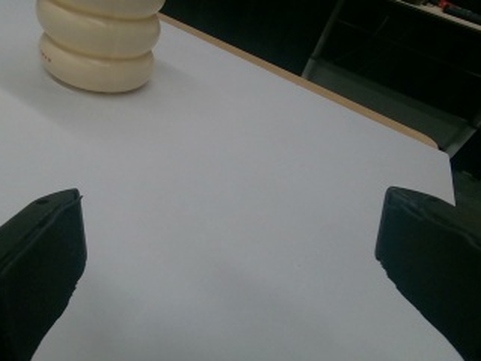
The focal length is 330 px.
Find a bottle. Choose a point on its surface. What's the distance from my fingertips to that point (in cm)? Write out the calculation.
Where the fingertips would meet: pixel (227, 205), depth ≈ 11.2 cm
Bottle: pixel (99, 36), depth ≈ 25.4 cm
Forward = object depth − fingertip depth = 25.4 − 11.2 = 14.2 cm
Right of the fingertips ≈ -8.8 cm
Down from the fingertips ≈ -12.1 cm
Distance = √(forward² + right² + down²) = √(14.2² + (-8.8)² + (-12.1)²) = 20.6 cm
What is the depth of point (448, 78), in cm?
152.6
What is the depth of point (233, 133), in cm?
30.2
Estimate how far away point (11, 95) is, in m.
0.255
